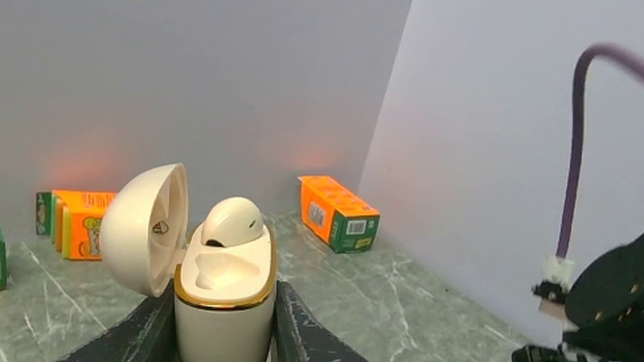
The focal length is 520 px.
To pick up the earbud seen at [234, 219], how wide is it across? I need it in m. A grasp on the earbud seen at [234, 219] requires a jaw opening of about 0.015 m.
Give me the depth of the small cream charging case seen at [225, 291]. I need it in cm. Measured from the camera, the small cream charging case seen at [225, 291] is 11.2 cm away.
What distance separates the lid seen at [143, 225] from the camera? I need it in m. The lid seen at [143, 225] has a depth from the camera of 0.110 m.
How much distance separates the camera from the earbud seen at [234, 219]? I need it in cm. Relative to the camera, the earbud seen at [234, 219] sits at a depth of 13.4 cm.
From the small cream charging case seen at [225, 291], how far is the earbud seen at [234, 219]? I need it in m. Straight-line distance, the small cream charging case seen at [225, 291] to the earbud seen at [234, 219]: 0.027 m.
